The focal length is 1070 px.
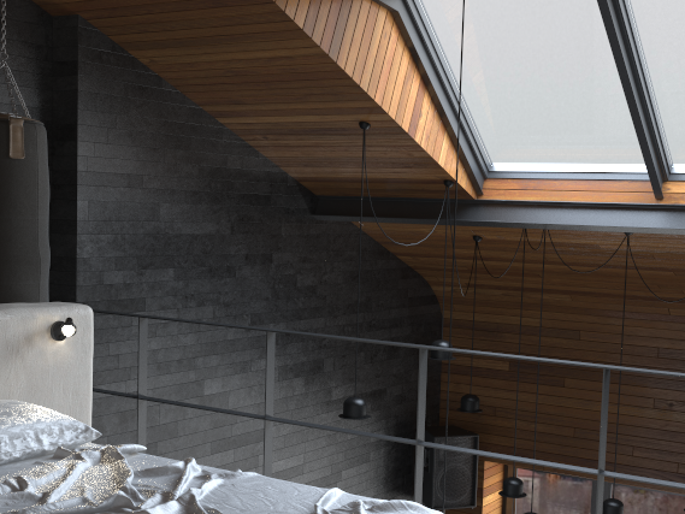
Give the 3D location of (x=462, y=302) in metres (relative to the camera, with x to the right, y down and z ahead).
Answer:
(1.13, 0.43, 10.00)

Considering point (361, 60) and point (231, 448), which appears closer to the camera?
point (361, 60)

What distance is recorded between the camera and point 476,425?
1008 centimetres

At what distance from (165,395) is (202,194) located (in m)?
1.37

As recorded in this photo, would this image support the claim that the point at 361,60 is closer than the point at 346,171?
Yes

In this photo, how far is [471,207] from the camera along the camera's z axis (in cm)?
766

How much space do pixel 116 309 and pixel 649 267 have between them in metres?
4.04

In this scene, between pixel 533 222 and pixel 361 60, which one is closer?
pixel 361 60

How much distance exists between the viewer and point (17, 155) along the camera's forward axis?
5.16m

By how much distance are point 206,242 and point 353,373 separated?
2.22 m

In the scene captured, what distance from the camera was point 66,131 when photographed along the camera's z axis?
20.9 ft

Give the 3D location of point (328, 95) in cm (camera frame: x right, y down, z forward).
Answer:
(-9, -97, 653)

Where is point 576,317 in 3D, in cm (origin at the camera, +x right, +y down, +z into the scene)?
(208, 54, 943)

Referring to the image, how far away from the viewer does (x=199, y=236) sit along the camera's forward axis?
7.25 meters

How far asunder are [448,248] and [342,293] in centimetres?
96

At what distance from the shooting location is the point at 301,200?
8.22m

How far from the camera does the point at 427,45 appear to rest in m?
6.83

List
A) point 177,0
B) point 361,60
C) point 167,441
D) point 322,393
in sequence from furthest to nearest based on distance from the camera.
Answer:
point 322,393 > point 167,441 > point 361,60 > point 177,0

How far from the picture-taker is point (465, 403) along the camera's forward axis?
8403 millimetres

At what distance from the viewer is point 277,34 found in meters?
5.92

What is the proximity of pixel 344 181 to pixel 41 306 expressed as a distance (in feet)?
12.2

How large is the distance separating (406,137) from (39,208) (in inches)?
99.3

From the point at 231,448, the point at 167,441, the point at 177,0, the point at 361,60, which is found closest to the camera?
the point at 177,0
